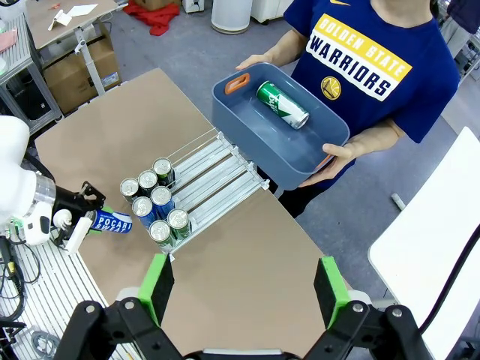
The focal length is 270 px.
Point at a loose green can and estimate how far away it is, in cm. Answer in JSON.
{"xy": [282, 104], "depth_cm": 65.7}
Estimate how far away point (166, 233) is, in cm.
65.0
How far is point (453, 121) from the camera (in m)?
2.07
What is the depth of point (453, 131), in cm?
200.3
